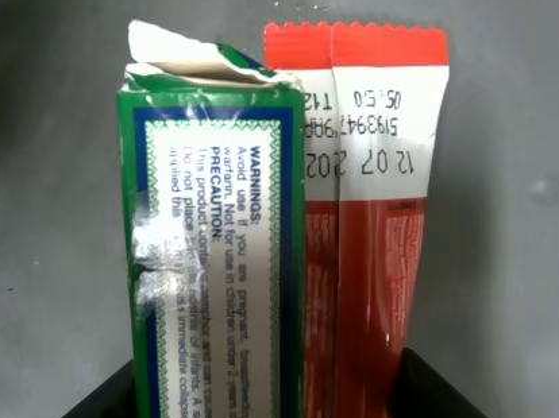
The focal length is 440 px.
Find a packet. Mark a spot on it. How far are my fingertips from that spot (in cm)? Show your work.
Where the fingertips would meet: at (273, 372), depth ~ 9.5 cm
Packet: at (296, 42), depth ~ 8.5 cm
Forward = object depth - fingertip depth = 8.5 - 9.5 = -1.0 cm
Right of the fingertips ~ 0.5 cm
Down from the fingertips ~ -6.8 cm
Total distance = sqrt(forward**2 + right**2 + down**2) = sqrt((-1.0)**2 + 0.5**2 + (-6.8)**2) = 6.9 cm
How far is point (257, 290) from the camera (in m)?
0.066
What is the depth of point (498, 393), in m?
0.105
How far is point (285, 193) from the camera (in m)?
0.064
